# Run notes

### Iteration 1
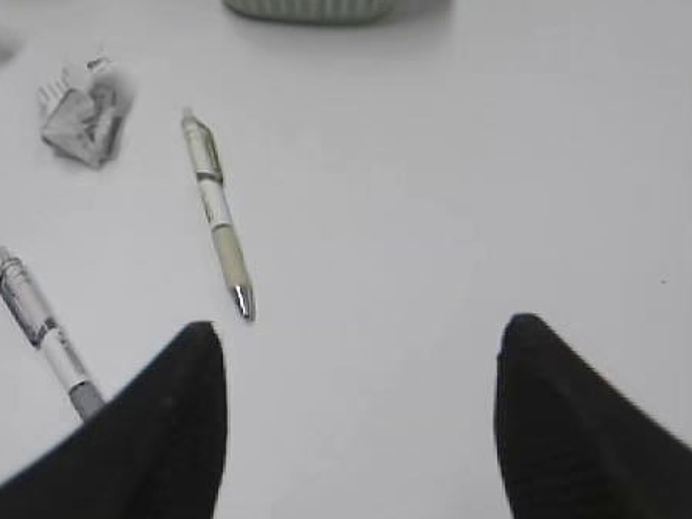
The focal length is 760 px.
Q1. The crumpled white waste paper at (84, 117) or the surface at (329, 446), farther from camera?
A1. Probably the crumpled white waste paper at (84, 117).


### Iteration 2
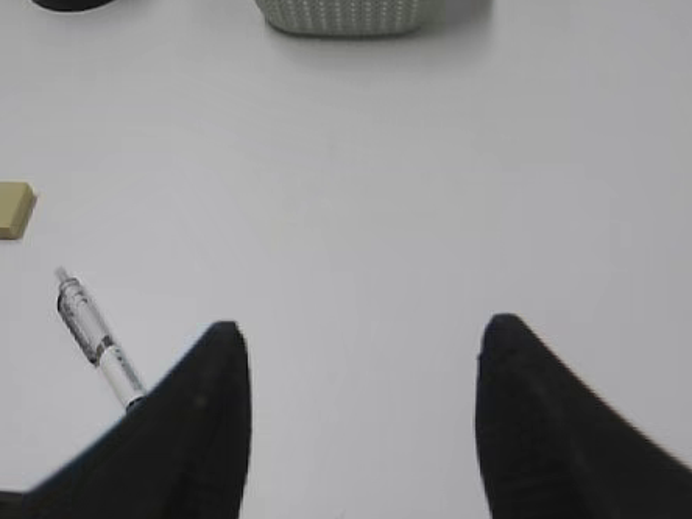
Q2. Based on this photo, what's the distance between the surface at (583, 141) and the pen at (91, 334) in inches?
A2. Just about 11.6 inches.


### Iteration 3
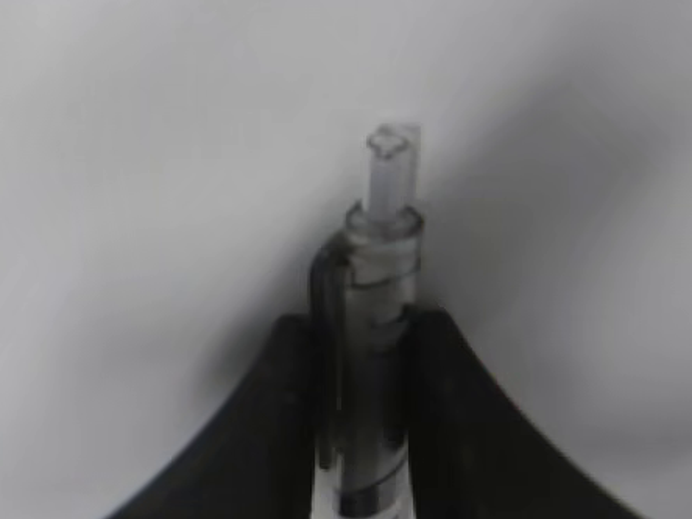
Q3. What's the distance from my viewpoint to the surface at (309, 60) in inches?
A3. 3.5 inches or so.

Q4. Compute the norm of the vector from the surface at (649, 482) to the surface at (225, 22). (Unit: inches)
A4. About 3.7 inches apart.


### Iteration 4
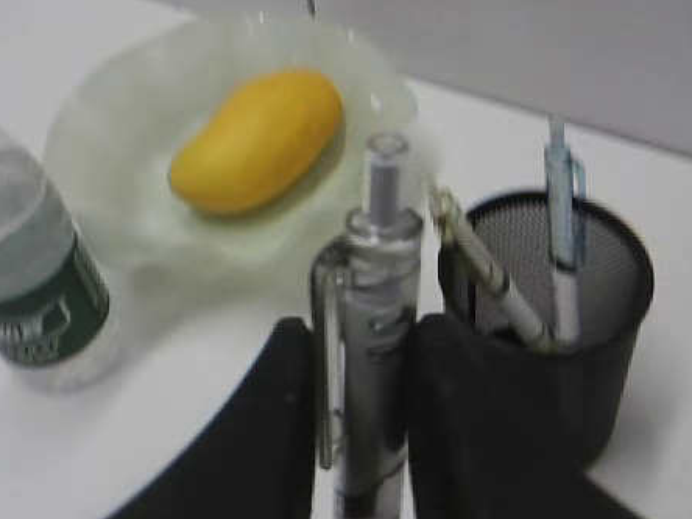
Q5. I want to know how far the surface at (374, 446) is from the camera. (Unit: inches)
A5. The depth is 4.6 inches.

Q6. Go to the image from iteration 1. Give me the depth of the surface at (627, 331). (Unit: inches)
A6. Looks like 15.2 inches.

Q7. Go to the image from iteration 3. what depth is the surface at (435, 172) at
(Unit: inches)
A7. It's 3.8 inches away.

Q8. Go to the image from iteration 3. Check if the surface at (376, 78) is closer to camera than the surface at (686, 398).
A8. Yes

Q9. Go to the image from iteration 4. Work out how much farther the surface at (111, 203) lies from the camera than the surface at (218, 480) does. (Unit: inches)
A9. The gap is 15.5 inches.

